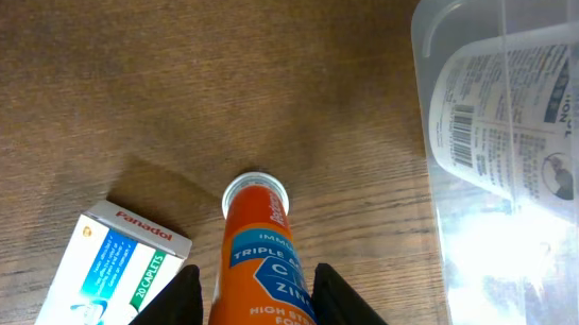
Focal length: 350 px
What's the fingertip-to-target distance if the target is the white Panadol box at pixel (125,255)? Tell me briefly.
8.6 centimeters from the fingertips.
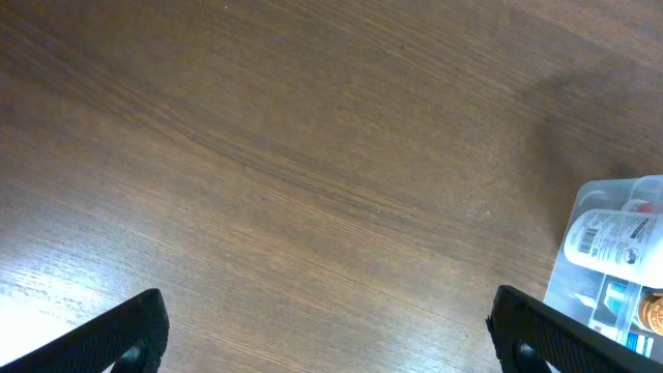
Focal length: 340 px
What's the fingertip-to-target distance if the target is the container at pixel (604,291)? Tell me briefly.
39.1 centimeters from the fingertips.
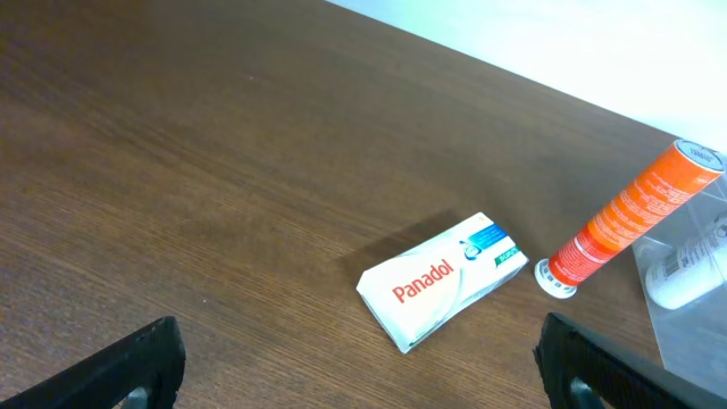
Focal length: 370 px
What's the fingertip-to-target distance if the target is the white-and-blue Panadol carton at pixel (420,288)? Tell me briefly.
14.2 centimeters from the fingertips.
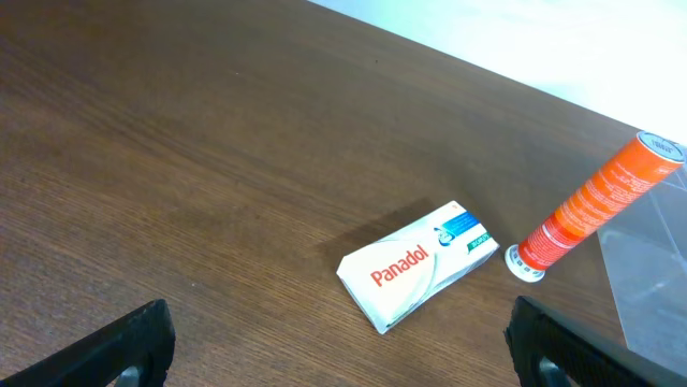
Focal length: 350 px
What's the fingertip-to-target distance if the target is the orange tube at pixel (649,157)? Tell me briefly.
21.0 centimeters from the fingertips.
